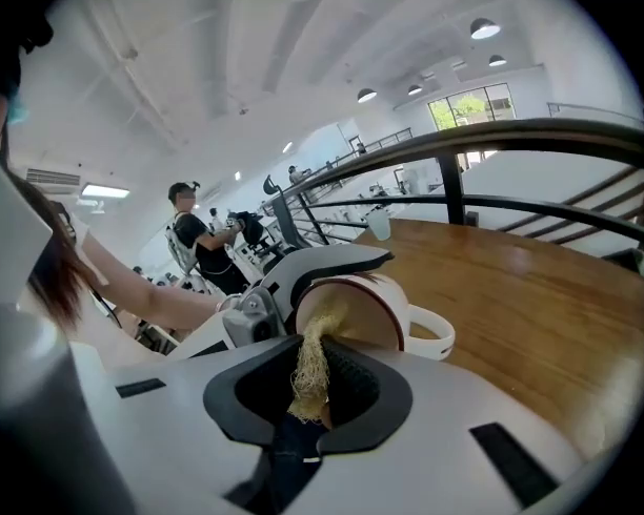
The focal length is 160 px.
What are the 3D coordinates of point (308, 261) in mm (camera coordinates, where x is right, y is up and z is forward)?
(-10, -3, 126)

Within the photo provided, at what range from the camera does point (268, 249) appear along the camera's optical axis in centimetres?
129.1

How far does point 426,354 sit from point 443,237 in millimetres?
492

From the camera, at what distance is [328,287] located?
0.098 metres

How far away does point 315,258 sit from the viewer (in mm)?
125

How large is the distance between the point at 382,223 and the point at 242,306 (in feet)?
1.820

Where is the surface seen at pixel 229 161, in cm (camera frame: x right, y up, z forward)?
(-223.2, 236.6, 320.2)

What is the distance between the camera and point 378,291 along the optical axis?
0.291 feet

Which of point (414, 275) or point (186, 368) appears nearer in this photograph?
point (186, 368)

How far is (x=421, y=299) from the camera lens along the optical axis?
0.332 meters

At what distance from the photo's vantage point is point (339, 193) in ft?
13.405

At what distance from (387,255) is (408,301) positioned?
290mm

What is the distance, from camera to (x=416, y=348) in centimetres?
8.5

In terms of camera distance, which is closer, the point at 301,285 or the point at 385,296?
the point at 385,296

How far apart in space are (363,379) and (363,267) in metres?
0.077

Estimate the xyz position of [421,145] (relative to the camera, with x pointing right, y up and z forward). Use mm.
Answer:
(336, 373, 422)

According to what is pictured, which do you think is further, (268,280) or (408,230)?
(408,230)

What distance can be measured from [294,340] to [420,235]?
55.5cm

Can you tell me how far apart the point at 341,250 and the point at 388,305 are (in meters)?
0.057

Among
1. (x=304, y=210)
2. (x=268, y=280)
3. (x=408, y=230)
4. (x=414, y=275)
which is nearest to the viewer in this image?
(x=268, y=280)

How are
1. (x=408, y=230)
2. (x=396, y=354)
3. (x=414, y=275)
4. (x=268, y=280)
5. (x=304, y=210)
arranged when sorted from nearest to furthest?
1. (x=396, y=354)
2. (x=268, y=280)
3. (x=414, y=275)
4. (x=408, y=230)
5. (x=304, y=210)

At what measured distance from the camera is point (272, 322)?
0.118 metres

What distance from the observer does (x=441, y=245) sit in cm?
41.8
